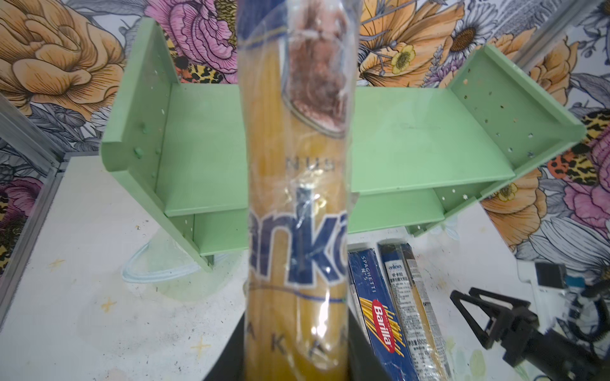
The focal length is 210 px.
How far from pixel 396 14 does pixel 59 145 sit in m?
0.816

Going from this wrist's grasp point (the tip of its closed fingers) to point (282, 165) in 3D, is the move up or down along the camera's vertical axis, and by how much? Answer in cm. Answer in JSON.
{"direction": "up", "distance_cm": 5.6}

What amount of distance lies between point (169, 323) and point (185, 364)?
70 millimetres

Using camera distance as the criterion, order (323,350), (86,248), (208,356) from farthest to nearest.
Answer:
(86,248)
(208,356)
(323,350)

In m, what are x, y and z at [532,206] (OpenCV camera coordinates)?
(0.621, 0.054, 0.565)

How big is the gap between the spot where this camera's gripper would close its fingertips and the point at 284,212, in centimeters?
5.8

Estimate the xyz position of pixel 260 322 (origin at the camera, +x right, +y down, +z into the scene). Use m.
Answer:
(-0.010, 0.035, 0.058)

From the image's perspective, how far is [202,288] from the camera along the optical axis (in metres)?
0.422

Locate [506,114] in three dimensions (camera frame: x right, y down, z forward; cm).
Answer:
(32.1, -10.1, 32.8)

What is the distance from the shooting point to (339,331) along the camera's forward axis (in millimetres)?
60

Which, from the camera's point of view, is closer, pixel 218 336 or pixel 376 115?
pixel 376 115

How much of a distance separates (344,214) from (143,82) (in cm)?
23.4

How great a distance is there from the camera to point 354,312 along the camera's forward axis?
0.442 meters

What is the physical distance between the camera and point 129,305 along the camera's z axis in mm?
391

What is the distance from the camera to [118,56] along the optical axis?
402mm

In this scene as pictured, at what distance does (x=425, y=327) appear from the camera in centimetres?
42.1

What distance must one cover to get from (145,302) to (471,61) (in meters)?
0.716

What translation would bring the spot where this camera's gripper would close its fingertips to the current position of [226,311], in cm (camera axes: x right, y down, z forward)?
(-13.9, 17.6, 31.3)

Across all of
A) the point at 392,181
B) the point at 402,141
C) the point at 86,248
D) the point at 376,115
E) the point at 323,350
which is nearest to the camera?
the point at 323,350

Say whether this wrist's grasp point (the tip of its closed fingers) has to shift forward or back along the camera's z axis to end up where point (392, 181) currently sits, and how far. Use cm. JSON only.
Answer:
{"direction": "forward", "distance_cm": 18.0}

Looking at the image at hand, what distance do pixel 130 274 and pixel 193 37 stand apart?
1.453 feet

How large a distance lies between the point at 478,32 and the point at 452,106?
278 mm

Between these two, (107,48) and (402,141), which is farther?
(107,48)

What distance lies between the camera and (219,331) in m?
0.392

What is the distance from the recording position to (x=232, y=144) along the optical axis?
0.272 m

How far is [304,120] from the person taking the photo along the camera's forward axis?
2.38 inches

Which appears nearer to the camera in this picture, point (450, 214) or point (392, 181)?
point (392, 181)
